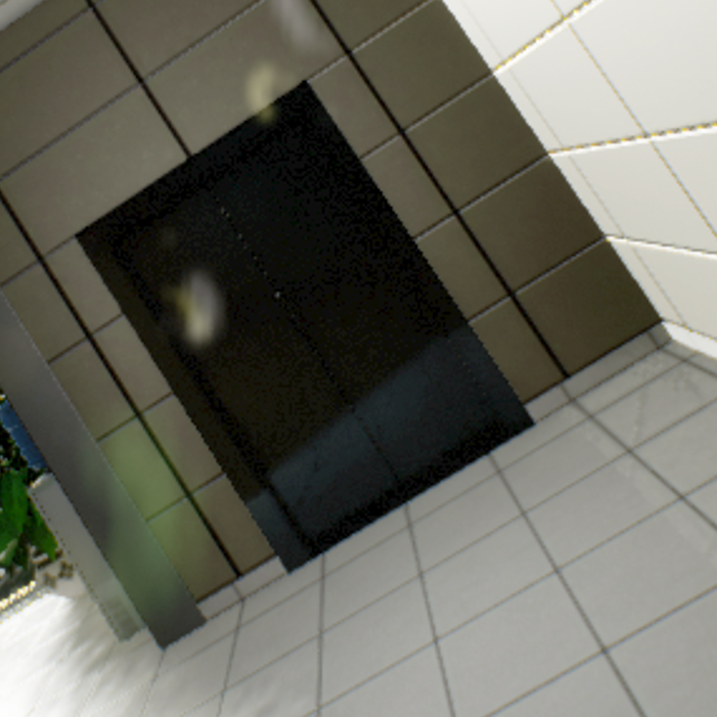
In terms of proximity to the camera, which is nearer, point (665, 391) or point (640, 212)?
point (640, 212)

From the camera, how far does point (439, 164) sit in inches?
164

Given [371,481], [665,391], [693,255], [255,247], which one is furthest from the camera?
[371,481]

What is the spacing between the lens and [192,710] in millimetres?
3831

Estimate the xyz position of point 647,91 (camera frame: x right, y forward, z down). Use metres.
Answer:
(0.92, 2.64, -0.88)

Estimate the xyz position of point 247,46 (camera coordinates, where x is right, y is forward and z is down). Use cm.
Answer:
(-58, 399, -165)

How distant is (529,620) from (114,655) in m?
2.88

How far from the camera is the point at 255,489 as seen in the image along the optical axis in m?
4.46

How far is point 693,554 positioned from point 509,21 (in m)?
2.08

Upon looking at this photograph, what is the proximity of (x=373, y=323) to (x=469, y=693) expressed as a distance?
6.52 ft

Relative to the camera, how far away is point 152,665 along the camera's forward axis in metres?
4.51

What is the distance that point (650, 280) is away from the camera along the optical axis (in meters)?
4.09

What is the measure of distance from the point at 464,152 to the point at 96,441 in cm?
250

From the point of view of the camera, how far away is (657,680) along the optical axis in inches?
98.7

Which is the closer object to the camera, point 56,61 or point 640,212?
point 640,212

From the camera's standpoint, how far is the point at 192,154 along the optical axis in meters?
4.10

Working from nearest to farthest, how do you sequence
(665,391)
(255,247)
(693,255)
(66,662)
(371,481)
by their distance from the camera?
(693,255), (665,391), (255,247), (371,481), (66,662)

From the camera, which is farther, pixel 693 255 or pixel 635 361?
pixel 635 361

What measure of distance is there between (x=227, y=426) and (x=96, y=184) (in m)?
1.47

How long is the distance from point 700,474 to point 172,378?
2.46 meters

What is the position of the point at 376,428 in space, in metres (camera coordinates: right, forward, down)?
(0.06, 4.56, 0.33)

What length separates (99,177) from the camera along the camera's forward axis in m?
4.11

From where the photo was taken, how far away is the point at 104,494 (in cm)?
444
